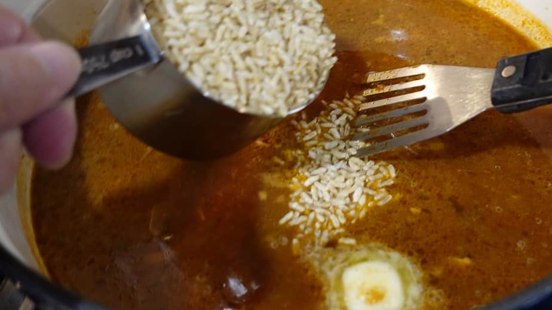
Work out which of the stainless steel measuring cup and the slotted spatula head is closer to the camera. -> stainless steel measuring cup
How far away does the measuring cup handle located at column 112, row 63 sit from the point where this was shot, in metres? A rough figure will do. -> 0.31
